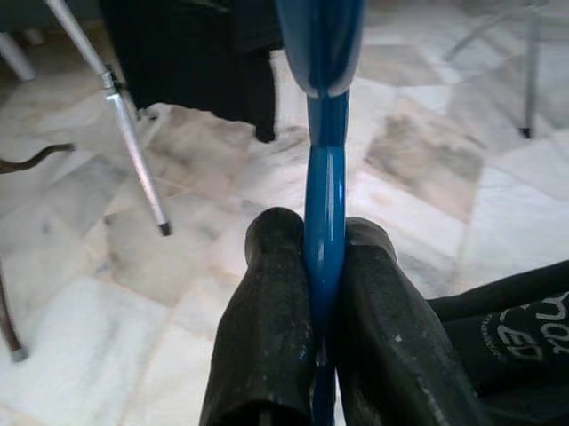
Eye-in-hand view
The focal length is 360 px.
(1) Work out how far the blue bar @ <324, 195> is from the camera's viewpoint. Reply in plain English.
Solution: The range from the camera to the blue bar @ <324, 195> is 0.076 m.
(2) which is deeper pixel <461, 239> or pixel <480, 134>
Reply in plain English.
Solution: Between pixel <480, 134> and pixel <461, 239>, the one that lies farther from the camera is pixel <480, 134>.
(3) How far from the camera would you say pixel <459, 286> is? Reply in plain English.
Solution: The depth of pixel <459, 286> is 0.830 m.
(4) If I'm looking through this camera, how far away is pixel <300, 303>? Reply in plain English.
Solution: The camera is separated from pixel <300, 303> by 0.062 m.
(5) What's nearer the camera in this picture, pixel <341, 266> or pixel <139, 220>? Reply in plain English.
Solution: Looking at pixel <341, 266> and pixel <139, 220>, what sits nearer the lens is pixel <341, 266>.
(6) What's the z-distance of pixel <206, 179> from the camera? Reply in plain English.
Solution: In this image, the depth of pixel <206, 179> is roughly 1.009 m.
